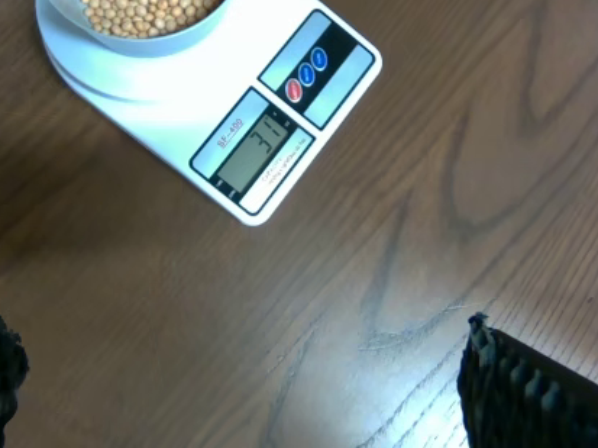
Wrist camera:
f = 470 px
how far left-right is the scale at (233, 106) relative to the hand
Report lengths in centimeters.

left by 0.8 centimeters

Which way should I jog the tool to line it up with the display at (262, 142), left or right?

right

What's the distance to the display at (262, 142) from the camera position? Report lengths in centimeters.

30.8 centimeters

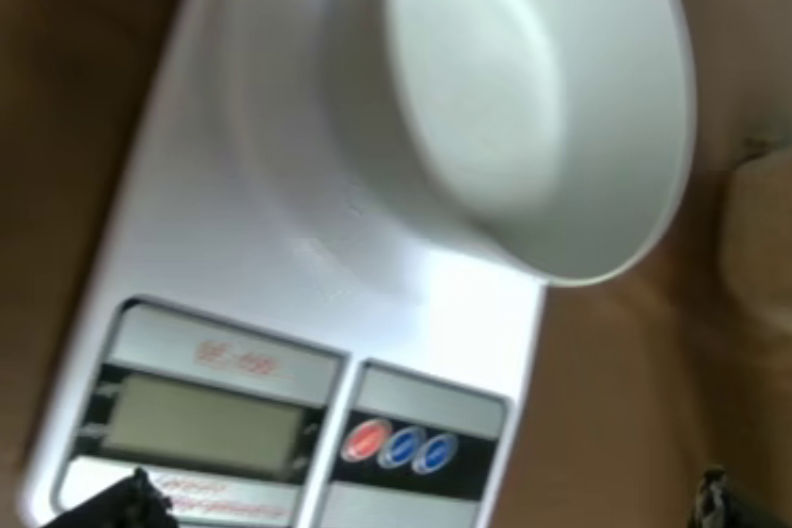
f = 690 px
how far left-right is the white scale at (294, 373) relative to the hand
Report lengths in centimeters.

left by 4.0 centimeters

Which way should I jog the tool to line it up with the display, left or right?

left

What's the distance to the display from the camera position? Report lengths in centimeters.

18.1 centimeters

